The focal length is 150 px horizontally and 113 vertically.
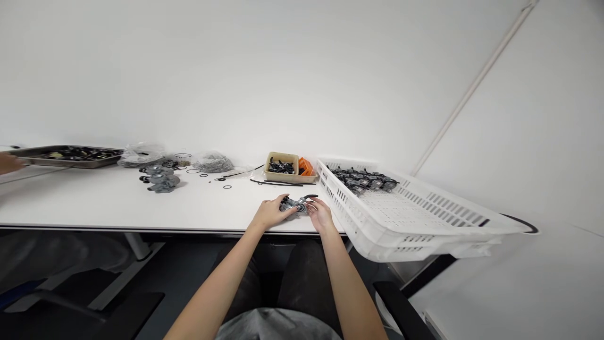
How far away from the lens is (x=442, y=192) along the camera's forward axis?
0.563 meters

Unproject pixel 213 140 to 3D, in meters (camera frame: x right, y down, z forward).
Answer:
(-0.542, -0.231, 0.907)

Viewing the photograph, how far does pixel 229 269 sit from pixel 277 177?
1.434 ft

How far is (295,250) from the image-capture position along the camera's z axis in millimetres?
648

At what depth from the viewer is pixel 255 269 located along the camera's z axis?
0.531 m

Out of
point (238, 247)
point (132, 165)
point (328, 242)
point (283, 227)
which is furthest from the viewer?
point (132, 165)

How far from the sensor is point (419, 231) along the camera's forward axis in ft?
0.959

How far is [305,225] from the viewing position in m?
0.418

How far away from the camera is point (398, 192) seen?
0.747 m

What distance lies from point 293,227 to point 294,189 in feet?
0.823

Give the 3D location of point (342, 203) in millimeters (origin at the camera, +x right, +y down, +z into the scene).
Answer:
(134, 146, 472)

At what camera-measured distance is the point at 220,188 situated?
1.820 ft

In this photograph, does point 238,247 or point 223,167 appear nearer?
point 238,247

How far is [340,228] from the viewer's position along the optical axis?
0.437 metres

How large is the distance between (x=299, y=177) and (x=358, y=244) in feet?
1.291

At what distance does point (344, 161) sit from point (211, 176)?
683 millimetres

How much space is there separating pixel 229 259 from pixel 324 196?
1.332 ft

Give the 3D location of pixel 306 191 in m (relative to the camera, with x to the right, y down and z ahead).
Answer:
(0.025, 0.132, 0.643)

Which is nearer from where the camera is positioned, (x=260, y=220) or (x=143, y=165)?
(x=260, y=220)

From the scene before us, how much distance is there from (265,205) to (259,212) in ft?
0.093

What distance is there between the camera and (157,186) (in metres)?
0.457

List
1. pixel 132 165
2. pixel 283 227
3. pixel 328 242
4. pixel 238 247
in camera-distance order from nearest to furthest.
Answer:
1. pixel 238 247
2. pixel 328 242
3. pixel 283 227
4. pixel 132 165

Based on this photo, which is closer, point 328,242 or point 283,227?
point 328,242
